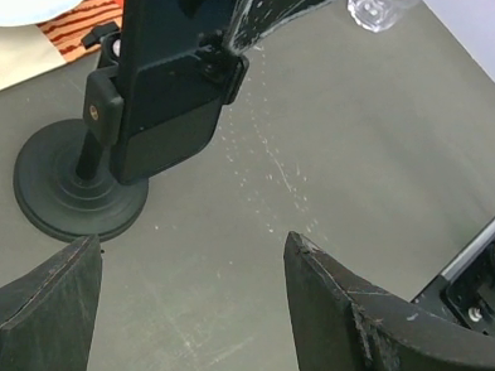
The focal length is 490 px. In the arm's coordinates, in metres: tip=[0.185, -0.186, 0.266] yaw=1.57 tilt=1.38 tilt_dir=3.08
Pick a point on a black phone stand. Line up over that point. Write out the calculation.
Black phone stand: pixel (68, 192)
Going straight down, the gripper lands at: (83, 365)
Offset right in the image ≈ -0.028 m
Offset up in the image ≈ 0.129 m
Image right, in the arm's axes = (cos(yaw), sin(yaw)) = (cos(1.57), sin(1.57)) = (0.001, 1.000)
Image up, in the arm's axes = (-sin(yaw), cos(yaw)) = (-1.000, 0.001)
Move = offset right * image right + offset up * image up = -0.028 * (0.001, 1.000) + 0.129 * (-1.000, 0.001) = (-0.129, -0.028) m
New position = tip + move = (0.185, -0.186) + (-0.129, -0.028) = (0.056, -0.214) m
Distance to move = sqrt((-0.129)^2 + (-0.028)^2) = 0.132 m
Lined up to begin with (within 0.02 m)? 0.132 >= 0.02, so no
